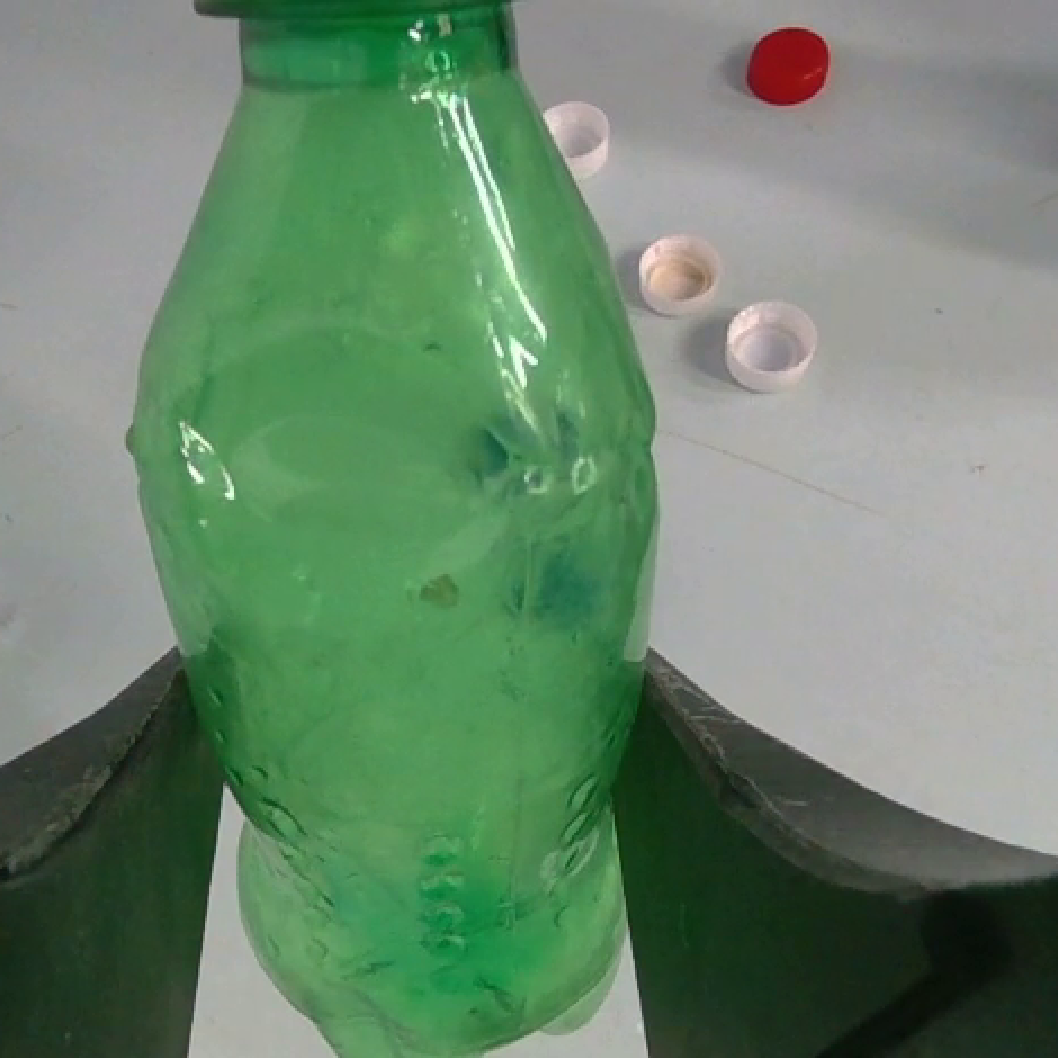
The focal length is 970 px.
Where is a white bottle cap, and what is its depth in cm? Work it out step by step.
Position in the image: (768, 336)
Edges: (728, 347), (816, 347)
Span in the image = 816 - 728 = 88 px
Physical span ≈ 3.1 cm
Depth = focal length × physical span / span in the image = 970 × 3.1 / 88 = 34.2 cm
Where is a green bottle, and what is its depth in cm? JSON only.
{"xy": [390, 437], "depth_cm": 8.6}
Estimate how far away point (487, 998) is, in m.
0.123
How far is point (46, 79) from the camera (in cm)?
48.8
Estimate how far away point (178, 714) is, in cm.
11.2
